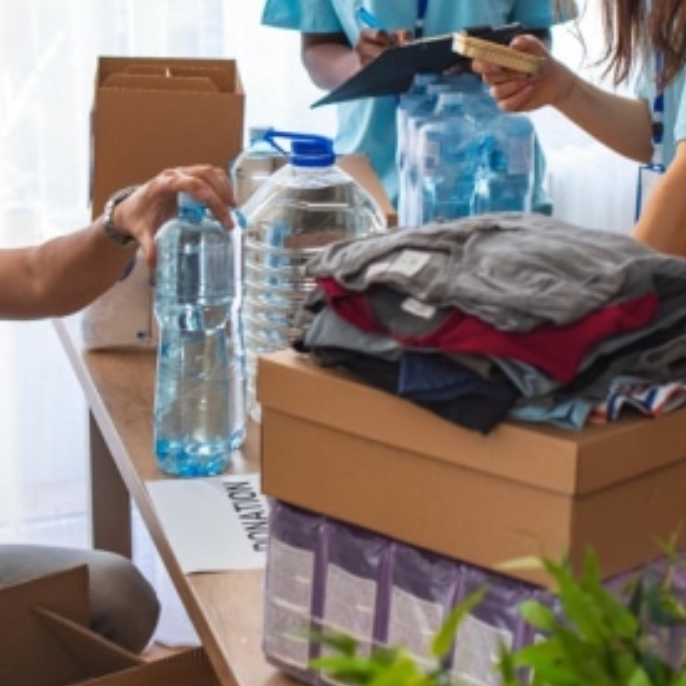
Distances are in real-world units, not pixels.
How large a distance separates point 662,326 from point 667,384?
5 cm

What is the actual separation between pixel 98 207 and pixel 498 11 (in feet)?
2.94

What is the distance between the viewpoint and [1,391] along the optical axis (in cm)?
376

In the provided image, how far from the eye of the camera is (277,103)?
3.83m

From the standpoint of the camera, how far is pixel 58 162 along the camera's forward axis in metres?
3.70

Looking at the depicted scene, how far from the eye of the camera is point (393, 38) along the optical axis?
9.41 ft

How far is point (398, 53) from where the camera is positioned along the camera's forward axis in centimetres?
238

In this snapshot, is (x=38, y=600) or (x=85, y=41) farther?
(x=85, y=41)

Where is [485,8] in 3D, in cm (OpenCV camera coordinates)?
(22, -51, 309)

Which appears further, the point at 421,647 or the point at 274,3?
the point at 274,3

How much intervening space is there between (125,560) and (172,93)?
0.57 metres

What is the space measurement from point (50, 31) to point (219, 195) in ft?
5.04

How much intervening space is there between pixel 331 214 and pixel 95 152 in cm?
30

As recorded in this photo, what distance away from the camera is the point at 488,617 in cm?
139

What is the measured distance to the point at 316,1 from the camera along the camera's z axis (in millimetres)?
3159

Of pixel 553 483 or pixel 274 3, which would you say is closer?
pixel 553 483

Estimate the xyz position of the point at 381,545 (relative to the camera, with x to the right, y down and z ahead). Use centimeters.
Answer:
(3, 14, 146)

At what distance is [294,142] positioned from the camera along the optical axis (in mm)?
2179

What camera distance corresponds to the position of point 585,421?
4.41 feet

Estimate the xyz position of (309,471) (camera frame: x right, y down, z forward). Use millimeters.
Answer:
(-24, 93, 1493)

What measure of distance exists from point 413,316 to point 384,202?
131 centimetres

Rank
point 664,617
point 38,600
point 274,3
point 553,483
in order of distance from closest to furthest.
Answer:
point 664,617 → point 553,483 → point 38,600 → point 274,3

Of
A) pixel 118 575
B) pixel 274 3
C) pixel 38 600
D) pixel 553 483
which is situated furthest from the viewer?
pixel 274 3
